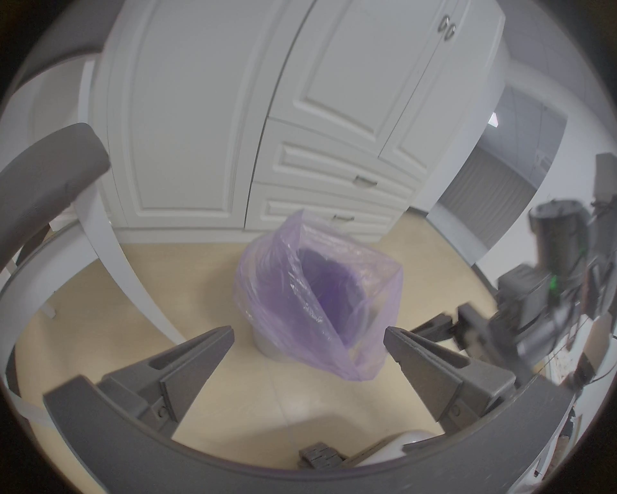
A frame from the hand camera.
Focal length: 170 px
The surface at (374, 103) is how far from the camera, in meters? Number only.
0.370
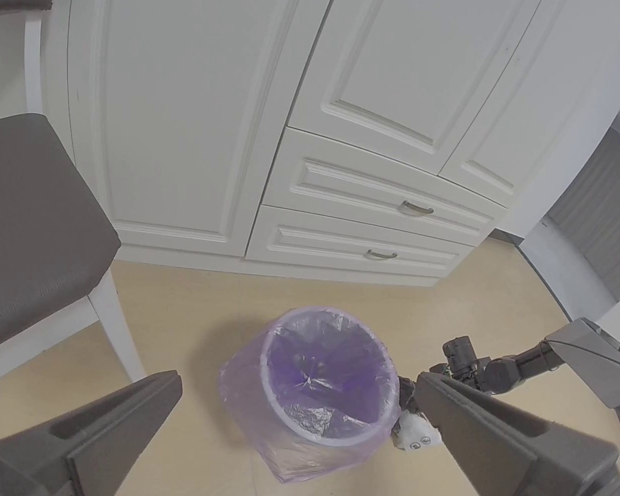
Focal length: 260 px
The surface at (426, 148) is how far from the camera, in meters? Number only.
0.540
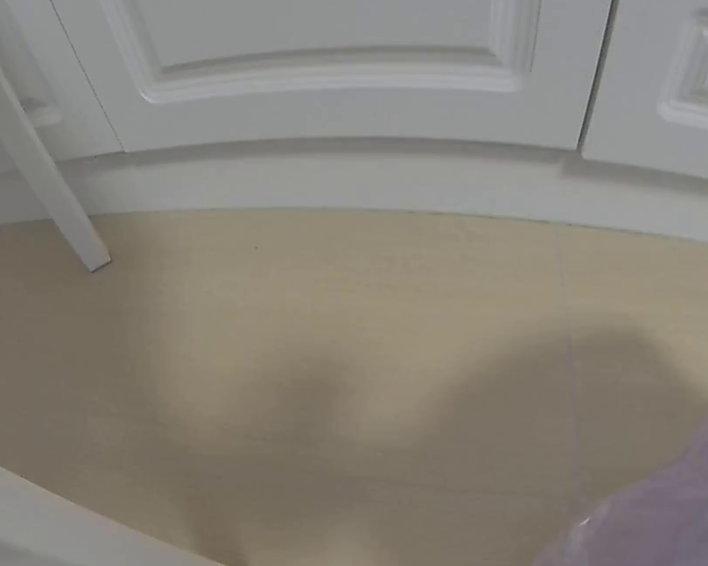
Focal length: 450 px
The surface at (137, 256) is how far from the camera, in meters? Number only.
0.445
